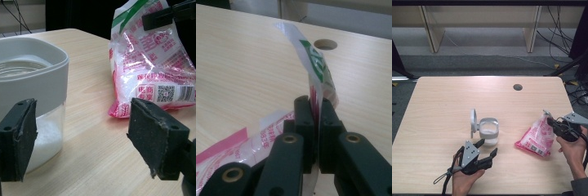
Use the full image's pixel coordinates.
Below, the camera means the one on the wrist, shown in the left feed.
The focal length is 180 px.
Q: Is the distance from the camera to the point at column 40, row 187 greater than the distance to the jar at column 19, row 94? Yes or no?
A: Yes.
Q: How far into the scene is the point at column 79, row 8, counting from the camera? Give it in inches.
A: 51.3
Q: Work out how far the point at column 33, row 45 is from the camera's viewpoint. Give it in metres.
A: 0.161
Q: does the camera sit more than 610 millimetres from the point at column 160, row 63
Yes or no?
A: No.
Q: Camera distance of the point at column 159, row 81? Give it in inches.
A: 10.1
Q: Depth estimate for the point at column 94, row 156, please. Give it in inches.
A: 7.5
